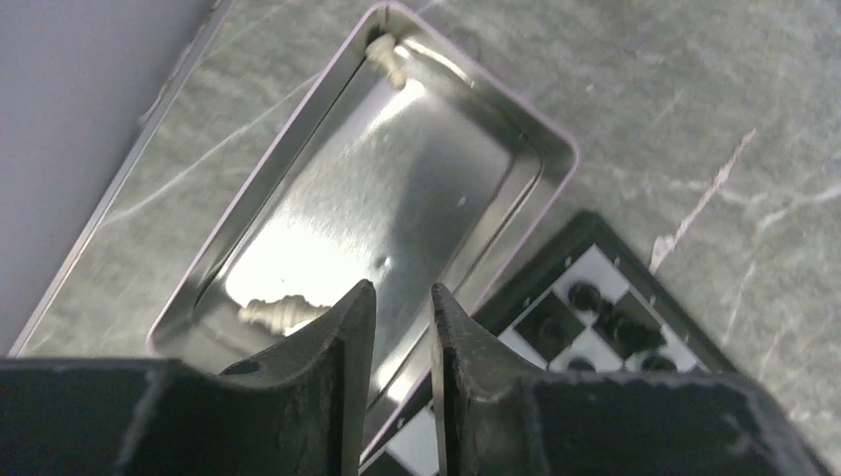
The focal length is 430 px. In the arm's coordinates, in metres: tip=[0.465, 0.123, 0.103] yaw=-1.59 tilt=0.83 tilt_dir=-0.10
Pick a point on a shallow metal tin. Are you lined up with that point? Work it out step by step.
Shallow metal tin: pixel (407, 180)
Where the gripper would land if lowered vertically: (395, 261)
Gap right in the picture ≈ 0.006 m
Gap up in the picture ≈ 0.045 m
Picture right, in the arm's axes = (cos(yaw), sin(yaw)) = (cos(-1.59), sin(-1.59)) = (-0.019, -1.000)
Picture up, in the arm's axes = (-sin(yaw), cos(yaw)) = (1.000, -0.019)
Move = gap right × picture right + gap up × picture up = 0.006 × (-0.019, -1.000) + 0.045 × (1.000, -0.019) = (0.045, -0.007) m
Goal = tip + move = (0.465, 0.123) + (0.045, -0.007) = (0.510, 0.116) m
Length of the move = √(0.045² + (-0.007)²) = 0.046 m
Lined up (within 0.02 m)? 0.046 ≥ 0.02, so no
